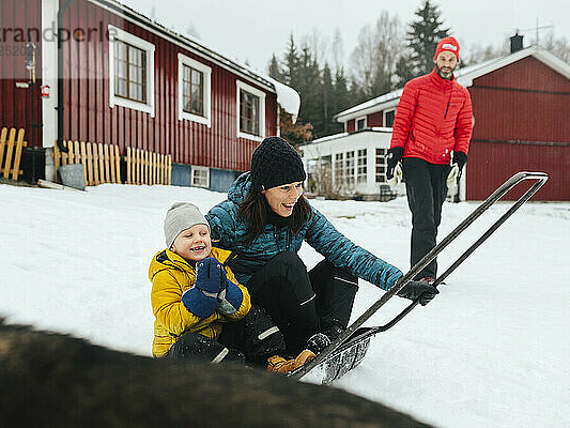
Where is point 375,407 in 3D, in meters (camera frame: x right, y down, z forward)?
(0.08, 0.17, 0.44)

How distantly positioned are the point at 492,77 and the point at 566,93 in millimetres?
3803

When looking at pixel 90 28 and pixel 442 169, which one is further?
pixel 90 28

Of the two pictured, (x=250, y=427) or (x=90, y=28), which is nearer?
(x=250, y=427)

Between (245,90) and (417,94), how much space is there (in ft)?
36.9

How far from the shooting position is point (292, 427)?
1.31ft

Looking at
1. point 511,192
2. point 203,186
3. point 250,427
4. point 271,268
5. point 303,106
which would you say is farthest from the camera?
point 303,106

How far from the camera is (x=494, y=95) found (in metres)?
21.7

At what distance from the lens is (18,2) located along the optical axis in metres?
8.73

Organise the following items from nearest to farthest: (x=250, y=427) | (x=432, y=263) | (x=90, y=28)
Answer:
(x=250, y=427), (x=432, y=263), (x=90, y=28)

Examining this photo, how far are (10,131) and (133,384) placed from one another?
31.5ft

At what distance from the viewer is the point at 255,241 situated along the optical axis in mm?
2367

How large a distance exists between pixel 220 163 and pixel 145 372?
1329 cm

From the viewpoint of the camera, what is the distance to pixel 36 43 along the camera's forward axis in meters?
8.64

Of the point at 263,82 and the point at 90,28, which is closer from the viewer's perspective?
the point at 90,28

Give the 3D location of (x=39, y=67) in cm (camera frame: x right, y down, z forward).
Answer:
(-419, -249, 863)

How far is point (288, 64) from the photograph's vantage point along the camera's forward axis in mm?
45594

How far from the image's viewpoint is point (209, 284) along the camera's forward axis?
1.81 metres

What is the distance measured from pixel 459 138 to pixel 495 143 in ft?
62.8

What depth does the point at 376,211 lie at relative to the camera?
36.4 feet

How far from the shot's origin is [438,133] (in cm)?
409

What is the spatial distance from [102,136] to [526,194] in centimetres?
910

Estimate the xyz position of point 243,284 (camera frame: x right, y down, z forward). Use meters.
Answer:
(-0.19, 0.33, 2.36)
